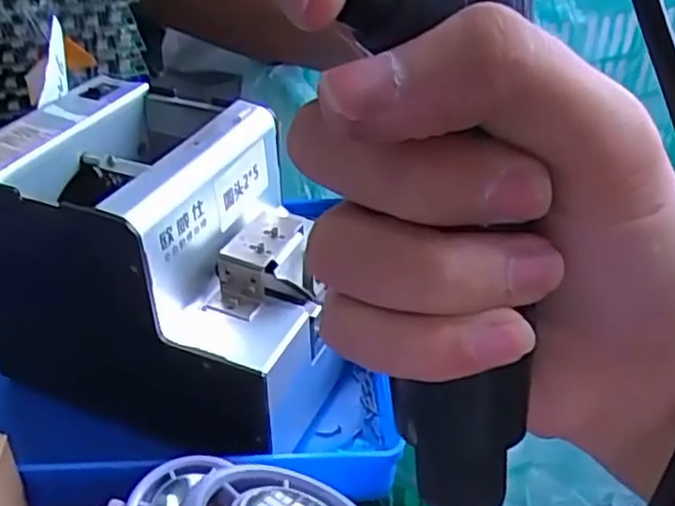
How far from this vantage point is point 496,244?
0.133 metres

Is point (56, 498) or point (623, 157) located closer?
point (623, 157)

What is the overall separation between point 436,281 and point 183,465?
218 millimetres

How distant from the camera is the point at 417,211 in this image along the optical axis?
0.129 m

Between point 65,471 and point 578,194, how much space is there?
0.920 ft

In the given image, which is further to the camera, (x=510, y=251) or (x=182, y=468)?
(x=182, y=468)

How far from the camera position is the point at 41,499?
33.6 cm

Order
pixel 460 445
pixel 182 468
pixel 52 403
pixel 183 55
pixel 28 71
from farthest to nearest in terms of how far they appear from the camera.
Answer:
pixel 183 55, pixel 28 71, pixel 52 403, pixel 182 468, pixel 460 445

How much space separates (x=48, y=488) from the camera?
0.329 meters

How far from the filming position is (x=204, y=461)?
30.9 centimetres

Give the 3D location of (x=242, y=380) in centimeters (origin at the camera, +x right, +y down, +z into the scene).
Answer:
(-4.3, 5.8, 31.8)

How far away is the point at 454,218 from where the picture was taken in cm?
13.0

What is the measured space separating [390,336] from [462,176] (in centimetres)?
3.5

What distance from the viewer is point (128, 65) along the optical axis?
20.59 inches

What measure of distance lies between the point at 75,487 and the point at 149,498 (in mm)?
52

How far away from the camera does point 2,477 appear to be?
12.02 inches

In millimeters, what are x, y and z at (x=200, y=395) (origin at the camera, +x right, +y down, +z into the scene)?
(-66, 69, 336)

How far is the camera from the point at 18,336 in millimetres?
377

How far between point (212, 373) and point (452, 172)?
22.4 centimetres

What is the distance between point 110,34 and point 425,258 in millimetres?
452

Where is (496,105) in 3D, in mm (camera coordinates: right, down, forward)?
(27, -25, 118)

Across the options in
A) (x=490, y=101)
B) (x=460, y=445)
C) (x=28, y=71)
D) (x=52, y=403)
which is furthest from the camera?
(x=28, y=71)

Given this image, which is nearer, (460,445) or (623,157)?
(623,157)
